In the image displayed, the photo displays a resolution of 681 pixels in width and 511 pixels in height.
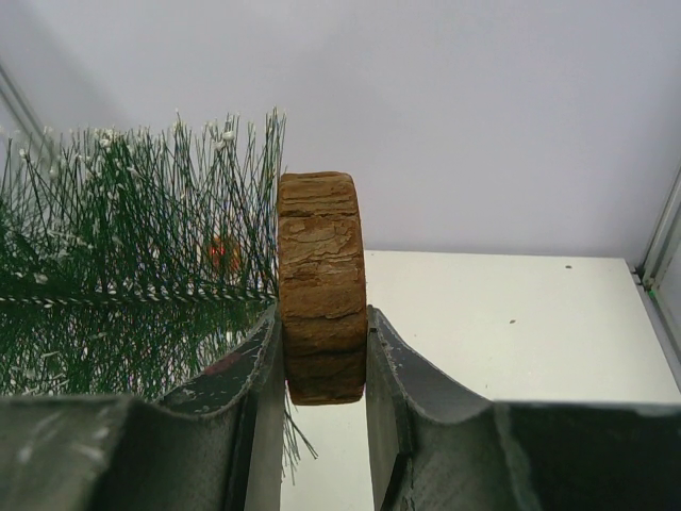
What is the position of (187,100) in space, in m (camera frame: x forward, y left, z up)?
(0.762, 0.281, 0.291)

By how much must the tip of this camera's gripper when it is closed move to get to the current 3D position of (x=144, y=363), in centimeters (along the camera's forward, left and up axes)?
(1.8, 7.5, -2.2)

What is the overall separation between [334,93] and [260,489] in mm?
686

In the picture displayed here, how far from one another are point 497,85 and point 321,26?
0.916ft

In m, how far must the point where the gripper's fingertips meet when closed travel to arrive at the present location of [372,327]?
0.03

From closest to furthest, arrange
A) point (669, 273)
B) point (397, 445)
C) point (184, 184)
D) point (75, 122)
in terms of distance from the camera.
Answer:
point (397, 445), point (184, 184), point (669, 273), point (75, 122)

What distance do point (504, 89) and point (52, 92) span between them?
84.8 centimetres

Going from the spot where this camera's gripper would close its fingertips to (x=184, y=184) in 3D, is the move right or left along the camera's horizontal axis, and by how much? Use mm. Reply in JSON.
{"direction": "left", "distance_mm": 56}

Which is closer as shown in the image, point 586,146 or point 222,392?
point 222,392

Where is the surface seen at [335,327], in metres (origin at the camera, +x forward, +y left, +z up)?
(0.123, 0.001, -0.020)

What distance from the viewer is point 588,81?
0.58m

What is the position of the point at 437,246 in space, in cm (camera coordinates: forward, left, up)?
(82.8, -19.3, 2.5)

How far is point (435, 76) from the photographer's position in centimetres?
63.2

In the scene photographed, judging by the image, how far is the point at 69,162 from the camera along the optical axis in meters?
0.15

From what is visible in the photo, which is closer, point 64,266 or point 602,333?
point 64,266

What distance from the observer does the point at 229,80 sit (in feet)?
2.35

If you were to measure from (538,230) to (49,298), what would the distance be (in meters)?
0.76

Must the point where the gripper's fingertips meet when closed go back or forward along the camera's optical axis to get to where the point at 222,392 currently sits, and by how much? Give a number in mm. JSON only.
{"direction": "back", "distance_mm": 73}

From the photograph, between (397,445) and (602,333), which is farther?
(602,333)

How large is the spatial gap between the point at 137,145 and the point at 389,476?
14.2cm

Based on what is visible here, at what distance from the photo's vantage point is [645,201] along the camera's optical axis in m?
0.67

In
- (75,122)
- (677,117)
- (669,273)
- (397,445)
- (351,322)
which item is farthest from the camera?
(75,122)

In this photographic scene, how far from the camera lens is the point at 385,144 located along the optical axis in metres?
0.72

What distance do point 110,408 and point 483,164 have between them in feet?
2.42

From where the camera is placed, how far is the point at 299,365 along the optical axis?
0.13 m

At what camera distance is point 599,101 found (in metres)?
0.60

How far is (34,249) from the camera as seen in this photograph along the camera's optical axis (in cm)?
15.9
